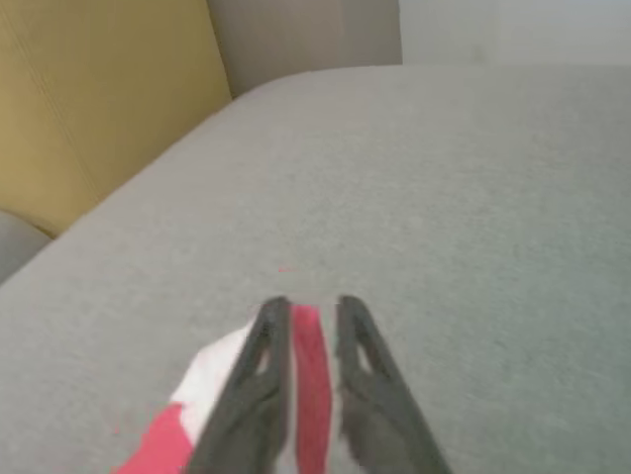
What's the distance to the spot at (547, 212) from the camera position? 11.7 inches.
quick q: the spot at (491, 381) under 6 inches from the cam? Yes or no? No.
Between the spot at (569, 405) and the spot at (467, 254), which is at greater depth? The spot at (467, 254).
